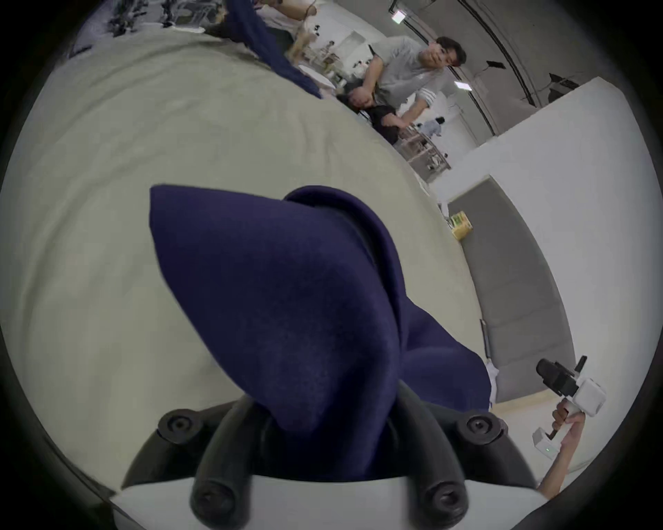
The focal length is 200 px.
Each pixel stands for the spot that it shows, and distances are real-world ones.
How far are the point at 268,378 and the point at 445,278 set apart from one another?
1.807 feet

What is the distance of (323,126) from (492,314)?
91.4 cm

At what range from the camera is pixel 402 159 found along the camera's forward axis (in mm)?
866

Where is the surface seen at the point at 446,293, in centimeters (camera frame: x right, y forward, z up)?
(29.6, 45.2, -7.3)

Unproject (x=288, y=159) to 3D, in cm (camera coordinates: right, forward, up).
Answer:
(-6.2, 24.9, 15.1)

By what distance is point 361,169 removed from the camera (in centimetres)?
40.3

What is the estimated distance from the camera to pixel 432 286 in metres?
0.40

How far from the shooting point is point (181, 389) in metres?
0.09

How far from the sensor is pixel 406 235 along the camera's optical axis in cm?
40.9

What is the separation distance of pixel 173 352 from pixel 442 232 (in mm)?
843

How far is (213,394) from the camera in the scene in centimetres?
10.1

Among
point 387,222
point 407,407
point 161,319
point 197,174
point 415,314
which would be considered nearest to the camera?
point 407,407

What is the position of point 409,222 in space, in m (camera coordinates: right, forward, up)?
(0.191, 0.456, 0.107)

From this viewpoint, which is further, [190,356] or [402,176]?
[402,176]

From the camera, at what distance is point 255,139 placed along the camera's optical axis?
0.22 m

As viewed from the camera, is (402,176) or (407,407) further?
(402,176)

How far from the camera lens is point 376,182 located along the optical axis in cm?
42.7

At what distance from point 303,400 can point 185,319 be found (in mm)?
105

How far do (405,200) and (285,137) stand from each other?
14.91 inches

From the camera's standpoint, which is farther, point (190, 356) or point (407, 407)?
point (190, 356)

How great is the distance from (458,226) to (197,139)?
1002 mm

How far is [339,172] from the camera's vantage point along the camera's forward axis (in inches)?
12.92

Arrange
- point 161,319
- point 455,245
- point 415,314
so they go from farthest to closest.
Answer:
point 455,245
point 415,314
point 161,319
